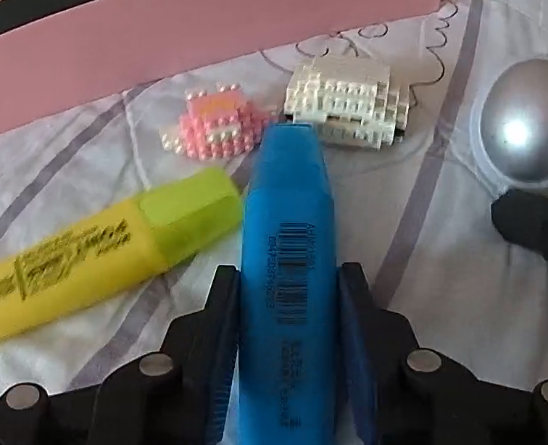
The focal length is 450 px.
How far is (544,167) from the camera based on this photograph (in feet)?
0.384

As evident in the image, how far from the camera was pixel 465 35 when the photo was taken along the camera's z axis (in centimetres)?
19.1

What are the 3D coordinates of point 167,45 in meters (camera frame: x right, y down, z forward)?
(-0.046, -0.074, 0.175)

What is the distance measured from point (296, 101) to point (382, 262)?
62 mm

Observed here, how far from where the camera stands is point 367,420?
0.075 meters

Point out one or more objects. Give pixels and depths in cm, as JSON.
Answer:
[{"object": "yellow highlighter", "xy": [92, 260], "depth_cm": 11.9}, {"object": "pink brick toy", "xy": [215, 122], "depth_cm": 14.5}, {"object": "pink box", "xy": [164, 28], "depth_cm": 16.9}, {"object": "white brick toy", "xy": [349, 104], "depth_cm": 14.1}, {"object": "blue highlighter", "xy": [288, 267], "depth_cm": 11.1}]

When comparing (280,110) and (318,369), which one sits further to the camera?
(280,110)

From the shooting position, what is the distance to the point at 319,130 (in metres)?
0.150

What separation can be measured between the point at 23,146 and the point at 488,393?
18.3 centimetres

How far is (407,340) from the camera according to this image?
0.288ft

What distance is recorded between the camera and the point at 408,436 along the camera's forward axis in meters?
0.069

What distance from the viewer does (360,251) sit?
13.0 centimetres

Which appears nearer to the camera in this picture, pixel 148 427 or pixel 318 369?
pixel 148 427

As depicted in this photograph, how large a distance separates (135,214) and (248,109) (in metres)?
0.054

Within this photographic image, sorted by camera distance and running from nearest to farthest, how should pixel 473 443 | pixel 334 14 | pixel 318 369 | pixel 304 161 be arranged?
pixel 473 443 → pixel 318 369 → pixel 304 161 → pixel 334 14

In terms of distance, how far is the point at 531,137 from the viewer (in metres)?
0.115

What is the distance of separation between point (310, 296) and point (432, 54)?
0.135m

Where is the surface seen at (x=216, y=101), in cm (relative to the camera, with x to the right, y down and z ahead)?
(-2.0, -4.1, 14.9)
